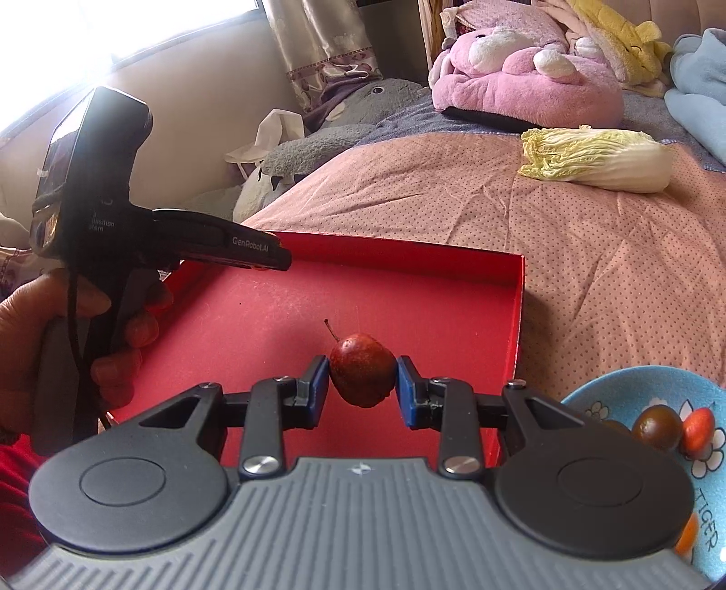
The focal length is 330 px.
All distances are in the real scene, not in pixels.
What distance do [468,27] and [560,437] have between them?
4.262 feet

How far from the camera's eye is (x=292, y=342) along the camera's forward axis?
0.887 ft

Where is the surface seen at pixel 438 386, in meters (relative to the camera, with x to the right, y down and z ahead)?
(0.023, 0.031, 0.099)

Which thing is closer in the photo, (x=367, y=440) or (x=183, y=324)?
(x=367, y=440)

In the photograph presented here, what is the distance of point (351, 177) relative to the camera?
1.497 ft

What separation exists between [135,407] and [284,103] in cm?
150.2

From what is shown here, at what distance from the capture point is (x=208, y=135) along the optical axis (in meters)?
1.156

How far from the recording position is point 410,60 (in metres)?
1.650

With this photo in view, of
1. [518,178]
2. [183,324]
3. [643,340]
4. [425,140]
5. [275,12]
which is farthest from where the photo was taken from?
[275,12]

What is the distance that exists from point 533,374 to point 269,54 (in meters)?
1.612

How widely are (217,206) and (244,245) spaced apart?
99.4 cm

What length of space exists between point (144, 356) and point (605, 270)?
1.470 ft

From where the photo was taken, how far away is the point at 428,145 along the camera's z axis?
48.1 cm

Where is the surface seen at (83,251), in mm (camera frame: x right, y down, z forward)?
(-125, -15, 113)

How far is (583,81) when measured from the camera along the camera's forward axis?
359 millimetres

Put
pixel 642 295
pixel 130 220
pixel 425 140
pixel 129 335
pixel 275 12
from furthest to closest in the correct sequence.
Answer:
1. pixel 275 12
2. pixel 425 140
3. pixel 642 295
4. pixel 129 335
5. pixel 130 220

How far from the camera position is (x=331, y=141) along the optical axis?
2.870 ft

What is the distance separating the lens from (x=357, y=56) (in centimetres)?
124.7

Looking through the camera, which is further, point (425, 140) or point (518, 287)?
point (425, 140)

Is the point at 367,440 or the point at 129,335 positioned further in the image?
the point at 367,440

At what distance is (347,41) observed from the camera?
120.6 cm

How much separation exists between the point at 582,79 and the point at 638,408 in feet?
1.529

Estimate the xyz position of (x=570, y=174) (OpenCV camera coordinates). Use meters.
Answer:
(0.257, -0.136, 0.348)
